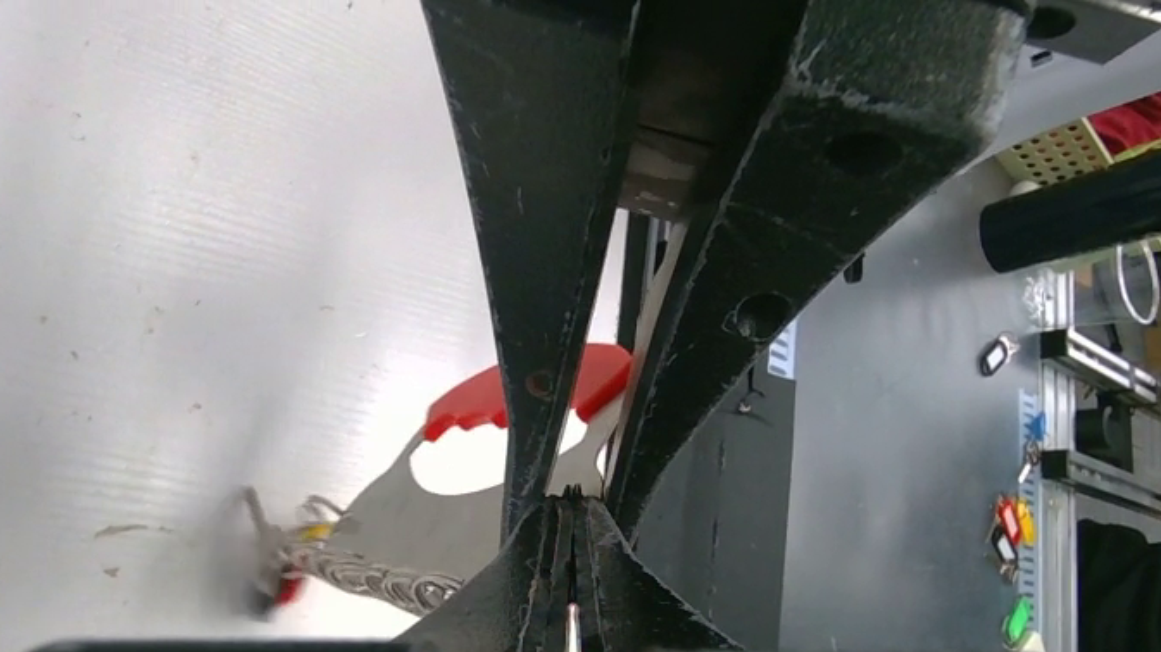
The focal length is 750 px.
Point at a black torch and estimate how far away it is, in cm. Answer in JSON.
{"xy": [1125, 188], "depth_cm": 61.0}
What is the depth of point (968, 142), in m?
0.07
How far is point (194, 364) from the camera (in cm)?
31.3
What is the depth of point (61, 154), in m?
0.29
